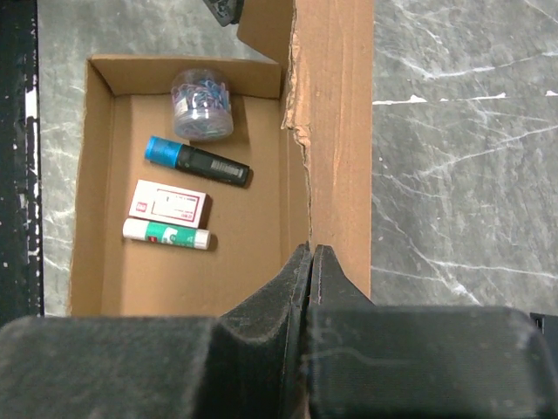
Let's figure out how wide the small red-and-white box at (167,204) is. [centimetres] 3.8 cm.
